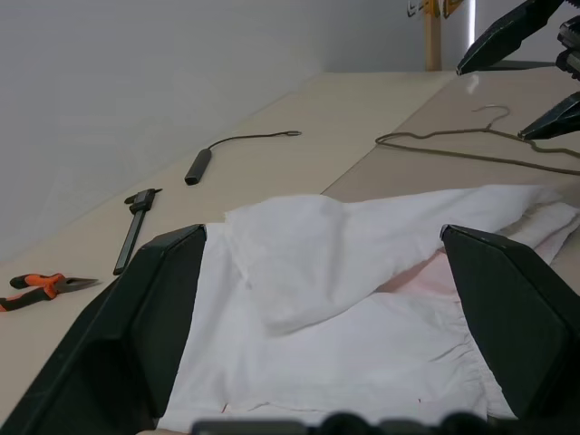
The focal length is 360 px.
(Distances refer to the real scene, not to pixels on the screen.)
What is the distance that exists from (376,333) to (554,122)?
199 mm

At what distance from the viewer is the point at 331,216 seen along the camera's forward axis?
422 millimetres

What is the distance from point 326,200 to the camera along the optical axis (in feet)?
1.462

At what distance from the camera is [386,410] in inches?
9.24

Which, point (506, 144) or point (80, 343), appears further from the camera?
point (506, 144)

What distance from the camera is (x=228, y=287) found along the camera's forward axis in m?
0.376

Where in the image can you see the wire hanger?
(436, 149)

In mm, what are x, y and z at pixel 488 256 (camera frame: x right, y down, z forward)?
(46, 9, 82)

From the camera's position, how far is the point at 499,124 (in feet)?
1.702

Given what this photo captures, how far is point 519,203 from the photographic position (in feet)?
1.163

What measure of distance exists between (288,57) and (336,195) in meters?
0.545

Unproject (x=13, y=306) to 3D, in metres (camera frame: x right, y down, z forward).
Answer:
(-0.349, 0.110, 0.444)

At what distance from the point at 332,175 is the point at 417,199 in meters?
0.156

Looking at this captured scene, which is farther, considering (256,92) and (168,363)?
(256,92)

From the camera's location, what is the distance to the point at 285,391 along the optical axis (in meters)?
0.265

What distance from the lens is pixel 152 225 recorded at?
54.0 centimetres

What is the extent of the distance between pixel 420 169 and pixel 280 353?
316mm

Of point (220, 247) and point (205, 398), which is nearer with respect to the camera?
point (205, 398)
